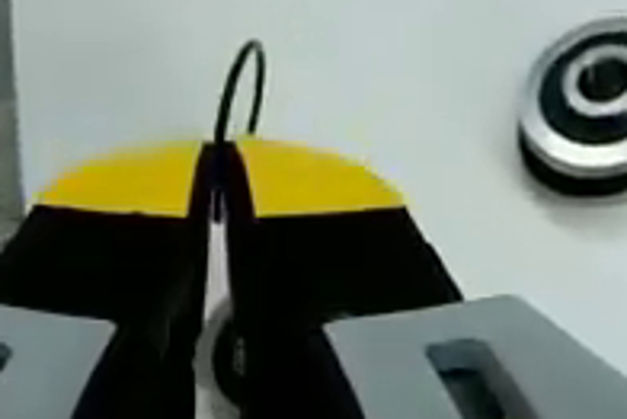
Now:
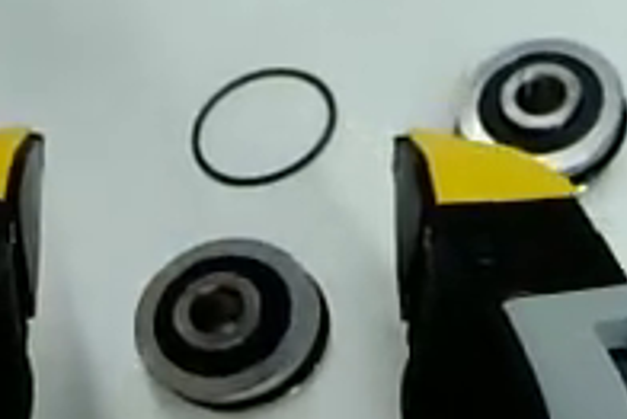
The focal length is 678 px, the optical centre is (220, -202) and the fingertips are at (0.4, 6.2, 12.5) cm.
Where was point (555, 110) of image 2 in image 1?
[620, 94]
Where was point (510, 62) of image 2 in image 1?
[570, 48]
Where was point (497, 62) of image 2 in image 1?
[557, 49]
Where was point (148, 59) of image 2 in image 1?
[203, 90]
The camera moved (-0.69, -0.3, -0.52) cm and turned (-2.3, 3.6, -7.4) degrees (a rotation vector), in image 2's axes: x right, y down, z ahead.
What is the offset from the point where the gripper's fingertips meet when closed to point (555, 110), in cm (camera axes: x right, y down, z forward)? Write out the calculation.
In image 1: (620, 94)
Lens distortion: too large to triangulate
Estimated depth ≈ 13.2 cm
Right of the camera ≈ 7.8 cm
Down from the camera ≈ 7.3 cm
Offset = (right, down, depth) - fingertips = (7.8, 7.3, 13.2) - (0.4, 6.2, 12.5) = (7.4, 1.1, 0.7) cm
Would the fingertips close on that exact spot? no
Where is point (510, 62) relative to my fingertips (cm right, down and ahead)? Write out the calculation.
In image 1: (570, 48)
Lens distortion: too large to triangulate
Estimated depth ≈ 15.1 cm
Right of the camera ≈ 7.3 cm
Down from the camera ≈ 6.7 cm
Offset = (right, down, depth) - fingertips = (7.3, 6.7, 15.1) - (0.4, 6.2, 12.5) = (6.9, 0.5, 2.6) cm
Would the fingertips close on that exact spot? no
